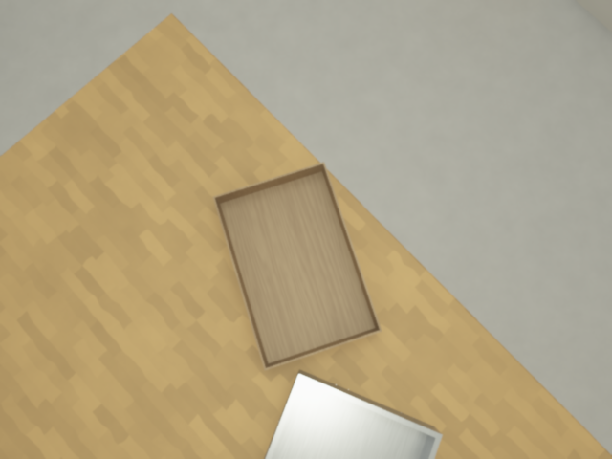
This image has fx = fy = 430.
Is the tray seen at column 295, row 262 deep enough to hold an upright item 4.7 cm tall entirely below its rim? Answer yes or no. No.
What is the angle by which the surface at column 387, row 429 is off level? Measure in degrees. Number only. 0
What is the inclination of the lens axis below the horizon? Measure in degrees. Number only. 81
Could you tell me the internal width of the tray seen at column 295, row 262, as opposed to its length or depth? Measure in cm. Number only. 13.2
